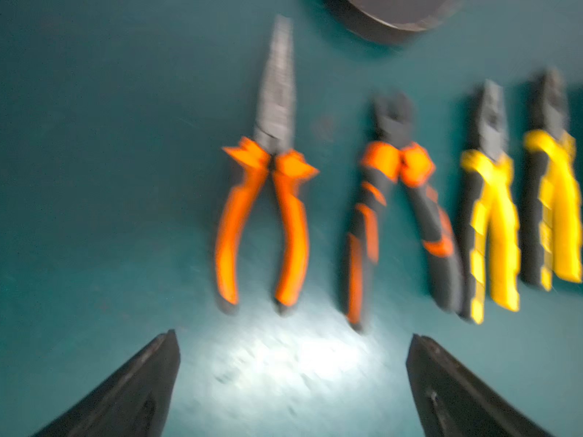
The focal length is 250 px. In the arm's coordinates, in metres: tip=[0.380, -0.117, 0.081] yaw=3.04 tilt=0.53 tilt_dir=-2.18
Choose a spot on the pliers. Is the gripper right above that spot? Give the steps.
Pliers: pixel (551, 225)
Where the gripper would land: (265, 291)
Gap right in the picture ≈ 0.266 m
Gap up in the picture ≈ 0.034 m
Picture right, in the arm's axes = (cos(yaw), sin(yaw)) = (cos(3.04), sin(3.04)) = (-0.995, 0.101)
Picture up, in the arm's axes = (-sin(yaw), cos(yaw)) = (-0.101, -0.995)
Move = gap right · picture right + gap up · picture up = 0.266 · (-0.995, 0.101) + 0.034 · (-0.101, -0.995) = (-0.268, -0.007) m
New position = tip + move = (0.380, -0.117) + (-0.268, -0.007) = (0.112, -0.124) m
Distance to move = √((-0.268)² + (-0.007)²) = 0.268 m
Lined up (within 0.02 m)? 0.268 ≥ 0.02, so no
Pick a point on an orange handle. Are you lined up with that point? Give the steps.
Orange handle: pixel (294, 172)
Where the gripper would land: (265, 291)
Gap right in the picture ≈ 0.015 m
Gap up in the picture ≈ 0.071 m
Picture right, in the arm's axes = (cos(yaw), sin(yaw)) = (cos(3.04), sin(3.04)) = (-0.995, 0.101)
Picture up, in the arm's axes = (-sin(yaw), cos(yaw)) = (-0.101, -0.995)
Move = gap right · picture right + gap up · picture up = 0.015 · (-0.995, 0.101) + 0.071 · (-0.101, -0.995) = (-0.022, -0.069) m
New position = tip + move = (0.380, -0.117) + (-0.022, -0.069) = (0.358, -0.186) m
Distance to move = √((-0.022)² + (-0.069)²) = 0.072 m
Lined up (within 0.02 m)? 0.072 ≥ 0.02, so no
